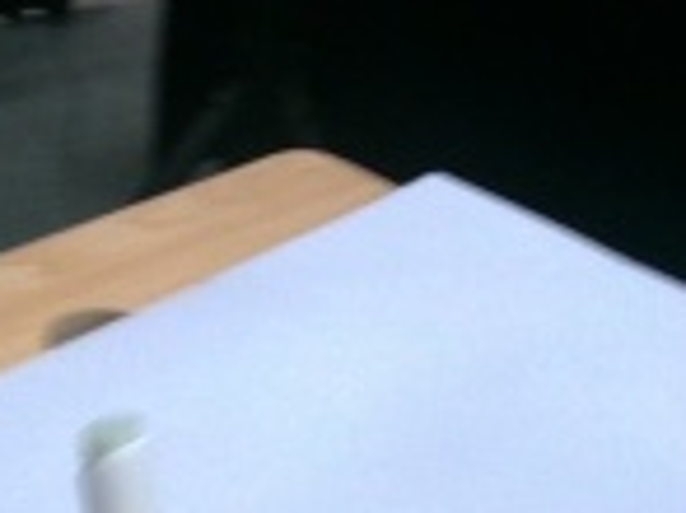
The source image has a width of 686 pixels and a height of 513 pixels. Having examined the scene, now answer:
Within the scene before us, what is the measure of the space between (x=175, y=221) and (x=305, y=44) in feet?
3.198

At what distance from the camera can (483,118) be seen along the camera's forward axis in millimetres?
1312

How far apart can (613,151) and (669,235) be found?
115mm

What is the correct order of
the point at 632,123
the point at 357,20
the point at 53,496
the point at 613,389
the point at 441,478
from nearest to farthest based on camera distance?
the point at 53,496, the point at 441,478, the point at 613,389, the point at 632,123, the point at 357,20

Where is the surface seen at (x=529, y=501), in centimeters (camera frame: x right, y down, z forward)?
(6.9, 9.2, 38.1)

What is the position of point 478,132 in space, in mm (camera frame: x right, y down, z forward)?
(169, -156, 1322)

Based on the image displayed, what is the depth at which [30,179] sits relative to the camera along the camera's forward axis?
180.5cm

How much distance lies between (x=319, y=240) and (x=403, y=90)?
89.1 cm

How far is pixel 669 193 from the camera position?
1170mm

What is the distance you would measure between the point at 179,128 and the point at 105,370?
1248 mm

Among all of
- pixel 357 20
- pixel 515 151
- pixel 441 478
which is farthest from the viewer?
pixel 357 20

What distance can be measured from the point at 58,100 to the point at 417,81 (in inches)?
40.76

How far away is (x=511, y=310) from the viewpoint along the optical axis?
494 millimetres

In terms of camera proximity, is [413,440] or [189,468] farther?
[413,440]

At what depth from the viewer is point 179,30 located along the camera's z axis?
1541 mm

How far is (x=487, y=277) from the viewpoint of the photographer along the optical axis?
520mm

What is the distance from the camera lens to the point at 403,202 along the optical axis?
576mm

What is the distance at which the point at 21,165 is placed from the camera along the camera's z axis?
184.4cm

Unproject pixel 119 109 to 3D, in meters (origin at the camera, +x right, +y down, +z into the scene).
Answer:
(-0.473, -0.307, 2.126)

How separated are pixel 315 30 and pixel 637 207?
531 millimetres

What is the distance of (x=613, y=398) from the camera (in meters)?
0.445

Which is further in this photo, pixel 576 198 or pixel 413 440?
pixel 576 198

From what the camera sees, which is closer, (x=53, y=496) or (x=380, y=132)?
(x=53, y=496)
